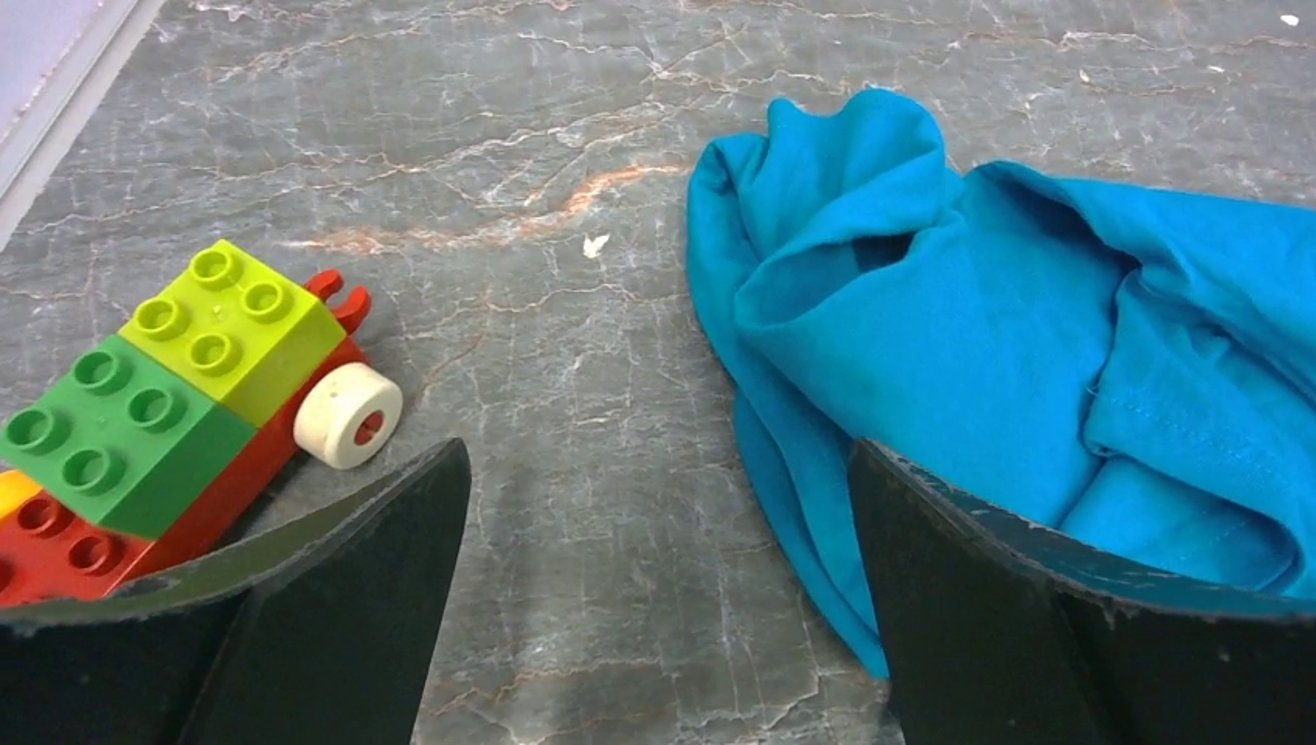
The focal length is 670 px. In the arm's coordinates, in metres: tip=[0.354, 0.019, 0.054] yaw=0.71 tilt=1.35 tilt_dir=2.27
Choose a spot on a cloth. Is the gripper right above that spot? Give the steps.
Cloth: at (1029, 325)
Spot straight below the gripper: (655, 510)
Error right in the image: about 0.106 m
Error up in the image: about 0.046 m
Image right, in the arm's axes = (cos(yaw), sin(yaw)) = (cos(0.71), sin(0.71)) = (0.758, 0.652)
Image up, in the arm's axes = (-sin(yaw), cos(yaw)) = (-0.652, 0.758)
Move = error right * image right + error up * image up = 0.106 * (0.758, 0.652) + 0.046 * (-0.652, 0.758) = (0.050, 0.104) m
Goal = tip + move = (0.354, 0.019) + (0.050, 0.104) = (0.404, 0.123) m
Distance to move = sqrt(0.050^2 + 0.104^2) = 0.115 m
Lined up (within 0.02 m)? 0.115 >= 0.02, so no
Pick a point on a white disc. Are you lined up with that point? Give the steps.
White disc: at (349, 412)
Spot straight below the gripper: (655, 510)
Error right in the image: about -0.079 m
Error up in the image: about 0.017 m
Image right, in the arm's axes = (cos(yaw), sin(yaw)) = (cos(0.71), sin(0.71)) = (0.758, 0.652)
Image up, in the arm's axes = (-sin(yaw), cos(yaw)) = (-0.652, 0.758)
Move = error right * image right + error up * image up = -0.079 * (0.758, 0.652) + 0.017 * (-0.652, 0.758) = (-0.071, -0.039) m
Goal = tip + move = (0.354, 0.019) + (-0.071, -0.039) = (0.283, -0.020) m
Distance to move = sqrt((-0.071)^2 + (-0.039)^2) = 0.081 m
Lined up (within 0.02 m)? 0.081 >= 0.02, so no
